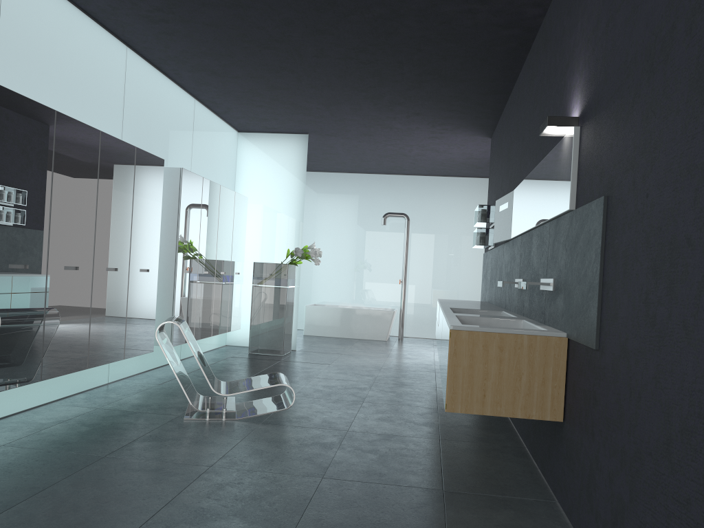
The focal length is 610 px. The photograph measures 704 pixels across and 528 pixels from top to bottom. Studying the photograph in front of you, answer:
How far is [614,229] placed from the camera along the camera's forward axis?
3010 millimetres

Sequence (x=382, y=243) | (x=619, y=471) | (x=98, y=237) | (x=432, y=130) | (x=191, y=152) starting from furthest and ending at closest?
1. (x=382, y=243)
2. (x=432, y=130)
3. (x=191, y=152)
4. (x=98, y=237)
5. (x=619, y=471)

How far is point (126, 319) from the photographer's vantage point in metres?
6.32

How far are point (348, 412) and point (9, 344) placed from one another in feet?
10.0

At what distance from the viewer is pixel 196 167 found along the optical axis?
8963 millimetres

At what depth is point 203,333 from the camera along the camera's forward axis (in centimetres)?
855

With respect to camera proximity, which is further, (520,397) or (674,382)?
(520,397)

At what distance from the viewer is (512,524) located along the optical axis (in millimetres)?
3494

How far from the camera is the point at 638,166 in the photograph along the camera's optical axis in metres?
2.72

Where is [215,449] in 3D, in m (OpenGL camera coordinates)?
(-1.02, -1.30, -4.57)

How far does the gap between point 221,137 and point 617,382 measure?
831cm

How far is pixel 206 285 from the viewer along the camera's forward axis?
8556 mm

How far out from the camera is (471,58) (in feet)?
21.7

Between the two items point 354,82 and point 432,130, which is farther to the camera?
point 432,130

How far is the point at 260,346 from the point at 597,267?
731 cm

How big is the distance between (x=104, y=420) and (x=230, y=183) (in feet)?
19.7

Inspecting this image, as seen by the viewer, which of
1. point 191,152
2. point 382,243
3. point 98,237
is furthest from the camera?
point 382,243

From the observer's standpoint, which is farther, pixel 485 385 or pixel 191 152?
pixel 191 152

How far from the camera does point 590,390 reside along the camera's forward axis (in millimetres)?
3271

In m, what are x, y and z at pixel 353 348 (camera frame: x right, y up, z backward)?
(0.02, -1.33, -11.47)

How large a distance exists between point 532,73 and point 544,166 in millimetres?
1641

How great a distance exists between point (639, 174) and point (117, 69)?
5768 millimetres

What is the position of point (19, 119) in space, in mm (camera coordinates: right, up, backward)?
(-2475, 1171, -4539)
